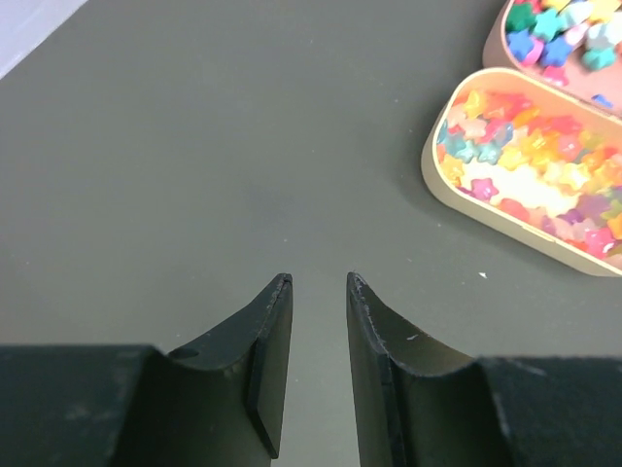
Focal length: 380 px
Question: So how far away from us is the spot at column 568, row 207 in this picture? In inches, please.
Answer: 11.7 in.

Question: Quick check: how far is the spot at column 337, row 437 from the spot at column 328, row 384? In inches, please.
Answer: 1.6 in.

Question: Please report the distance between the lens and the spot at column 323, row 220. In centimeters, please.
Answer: 30.4 cm.

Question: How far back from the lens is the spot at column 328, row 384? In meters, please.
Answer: 0.290 m.

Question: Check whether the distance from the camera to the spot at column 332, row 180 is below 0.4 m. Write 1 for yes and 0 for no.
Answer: 1

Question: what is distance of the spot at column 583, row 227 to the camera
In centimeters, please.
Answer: 28.5 cm.

